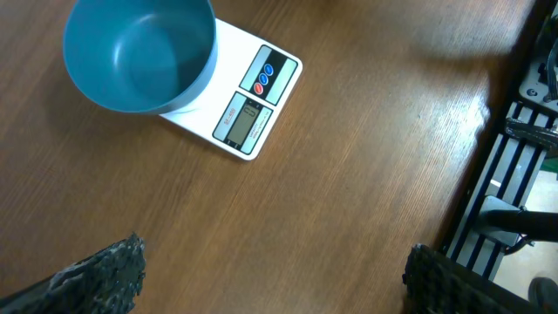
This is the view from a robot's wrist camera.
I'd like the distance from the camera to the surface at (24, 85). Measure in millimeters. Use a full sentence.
As far as I can tell, the surface at (24, 85) is 409 mm from the camera.
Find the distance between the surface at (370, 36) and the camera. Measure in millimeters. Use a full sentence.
Relative to the camera, the surface at (370, 36) sits at a depth of 397 mm.
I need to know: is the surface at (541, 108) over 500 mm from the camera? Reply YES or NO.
NO
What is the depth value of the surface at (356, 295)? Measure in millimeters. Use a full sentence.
The camera depth at the surface at (356, 295) is 349 mm.
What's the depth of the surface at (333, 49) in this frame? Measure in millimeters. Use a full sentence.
The z-distance from the camera to the surface at (333, 49) is 396 mm.
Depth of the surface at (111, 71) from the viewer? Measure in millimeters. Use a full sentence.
The distance from the camera to the surface at (111, 71) is 351 mm.
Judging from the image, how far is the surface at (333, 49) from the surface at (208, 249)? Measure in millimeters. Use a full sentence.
The real-world distance between the surface at (333, 49) and the surface at (208, 249) is approximately 319 mm.
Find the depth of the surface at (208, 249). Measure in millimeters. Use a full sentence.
The photo places the surface at (208, 249) at a depth of 364 mm.
